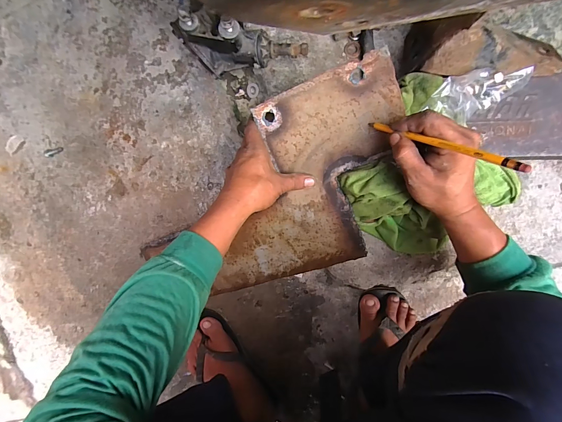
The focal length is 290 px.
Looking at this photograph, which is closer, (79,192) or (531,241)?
(531,241)

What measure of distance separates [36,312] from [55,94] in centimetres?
45.3

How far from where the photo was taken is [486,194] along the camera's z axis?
0.411m

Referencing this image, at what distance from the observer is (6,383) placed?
653mm

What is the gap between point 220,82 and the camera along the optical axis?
51.0 centimetres

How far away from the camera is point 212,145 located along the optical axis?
52.2cm

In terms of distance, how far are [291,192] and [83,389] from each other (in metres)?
0.317

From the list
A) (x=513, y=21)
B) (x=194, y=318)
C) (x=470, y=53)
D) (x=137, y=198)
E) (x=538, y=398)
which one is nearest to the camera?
(x=538, y=398)

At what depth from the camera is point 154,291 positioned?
280 millimetres

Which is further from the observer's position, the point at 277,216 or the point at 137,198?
the point at 137,198

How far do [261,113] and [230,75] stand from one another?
15.6 cm

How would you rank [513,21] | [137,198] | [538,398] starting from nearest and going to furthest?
[538,398]
[513,21]
[137,198]

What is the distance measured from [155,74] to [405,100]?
1.420 feet

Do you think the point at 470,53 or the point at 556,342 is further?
the point at 470,53

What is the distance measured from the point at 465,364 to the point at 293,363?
17.10 inches

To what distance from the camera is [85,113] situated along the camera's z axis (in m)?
0.555

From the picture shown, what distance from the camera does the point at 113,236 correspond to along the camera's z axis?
1.881ft

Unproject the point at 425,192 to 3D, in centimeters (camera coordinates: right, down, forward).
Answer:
(16.1, -2.0, 31.6)

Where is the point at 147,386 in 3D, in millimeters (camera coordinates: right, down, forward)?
(-117, 154, 253)

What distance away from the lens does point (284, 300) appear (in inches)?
21.30

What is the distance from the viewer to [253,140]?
1.301ft

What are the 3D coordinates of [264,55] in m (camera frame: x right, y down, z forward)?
(-0.023, -0.226, 0.418)

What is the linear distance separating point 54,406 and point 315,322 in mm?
399
